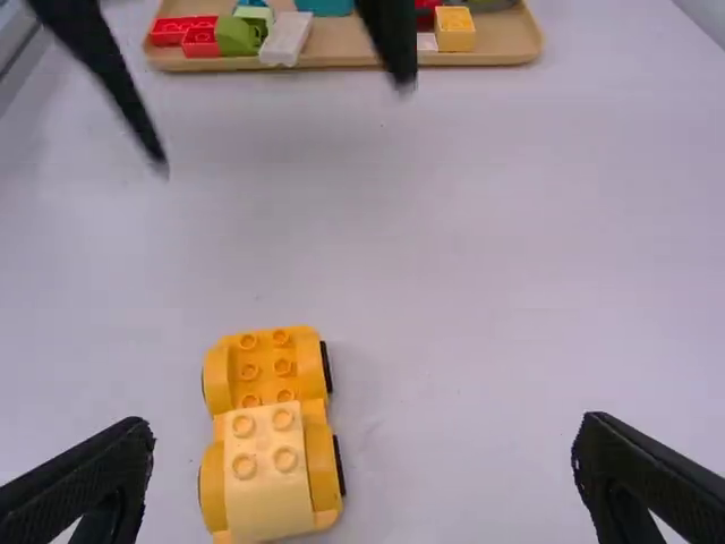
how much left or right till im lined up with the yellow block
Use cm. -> Right: 8.1 cm
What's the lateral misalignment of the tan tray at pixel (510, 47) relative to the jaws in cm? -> Right: 13.9 cm
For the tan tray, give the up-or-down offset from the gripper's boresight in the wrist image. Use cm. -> Up: 8.7 cm
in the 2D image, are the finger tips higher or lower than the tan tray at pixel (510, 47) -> Lower
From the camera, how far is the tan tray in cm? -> 42.6 cm
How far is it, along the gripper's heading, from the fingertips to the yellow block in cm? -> 38.7 cm
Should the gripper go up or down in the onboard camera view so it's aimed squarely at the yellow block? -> Up
